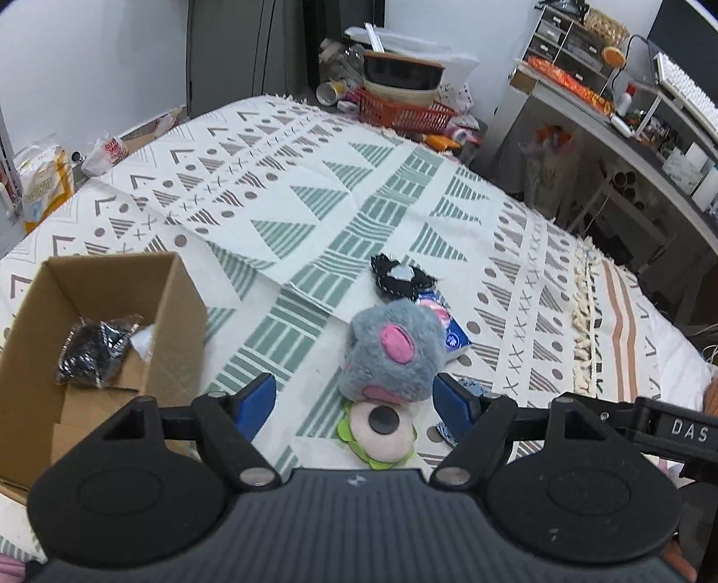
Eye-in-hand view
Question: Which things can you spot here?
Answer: I can spot a gripper, a cardboard box, a grey plush toy, a round green-edged item, a blue pack, a patterned bedspread, a basket and a desk.

Question: Tell me the distance from the camera to the patterned bedspread @ (313, 189). Give it in mm.
Answer: 433 millimetres.

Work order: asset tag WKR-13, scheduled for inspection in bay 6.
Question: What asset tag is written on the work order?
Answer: The asset tag is WKR-13.

Question: Can you measure the patterned bedspread @ (313, 189) to the orange basket @ (404, 111) in mm?
Answer: 281 millimetres.

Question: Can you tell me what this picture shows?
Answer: A black gripper reaches over a bed with a patterned cover, where a few soft items lie beside an open cardboard box.

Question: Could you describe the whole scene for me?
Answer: A bed with a white cover printed in green and brown geometric shapes fills most of the view, with a grey plush toy and a few other small items in the middle. An open cardboard box holding a dark plastic packet sits on the left, and a cluttered desk stands on the right. A black gripper with blue pads reaches in from the bottom.

Question: What distance is the surface at (566, 310) from the camera at in mm?
Answer: 402 millimetres.

